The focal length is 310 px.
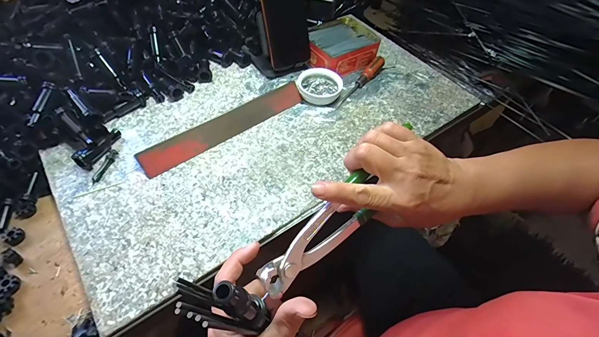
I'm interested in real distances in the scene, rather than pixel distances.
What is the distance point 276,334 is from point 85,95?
0.414 m

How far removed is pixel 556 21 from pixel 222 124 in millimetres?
657

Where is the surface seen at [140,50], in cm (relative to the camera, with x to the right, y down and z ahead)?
(-26.4, -19.6, 50.7)

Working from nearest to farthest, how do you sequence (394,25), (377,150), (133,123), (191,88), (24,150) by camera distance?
(377,150) < (24,150) < (133,123) < (191,88) < (394,25)

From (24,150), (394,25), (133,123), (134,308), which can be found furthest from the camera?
(394,25)

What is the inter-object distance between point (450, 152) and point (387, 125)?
3.279 ft

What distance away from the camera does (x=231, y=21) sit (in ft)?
1.924

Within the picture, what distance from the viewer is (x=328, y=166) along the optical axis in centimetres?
43.4

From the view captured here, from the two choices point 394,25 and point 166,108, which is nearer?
point 166,108

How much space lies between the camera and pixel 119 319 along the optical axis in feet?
0.976

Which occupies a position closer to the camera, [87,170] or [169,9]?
[87,170]

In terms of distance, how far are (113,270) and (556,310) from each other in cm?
40.9

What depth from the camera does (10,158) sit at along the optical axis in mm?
368

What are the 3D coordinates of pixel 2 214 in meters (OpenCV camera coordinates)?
(-0.360, 0.056, 0.371)

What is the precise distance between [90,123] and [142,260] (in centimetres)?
21.0

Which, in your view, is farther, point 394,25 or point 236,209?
point 394,25

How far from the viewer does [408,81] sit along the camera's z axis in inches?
22.61

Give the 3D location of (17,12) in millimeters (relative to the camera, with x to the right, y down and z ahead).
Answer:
(-450, -248, 487)

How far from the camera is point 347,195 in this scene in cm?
25.1

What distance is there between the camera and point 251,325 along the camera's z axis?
22.1cm

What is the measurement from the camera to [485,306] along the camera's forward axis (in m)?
0.289

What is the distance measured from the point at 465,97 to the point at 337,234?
429 millimetres

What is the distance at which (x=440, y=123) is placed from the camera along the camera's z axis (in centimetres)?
51.0
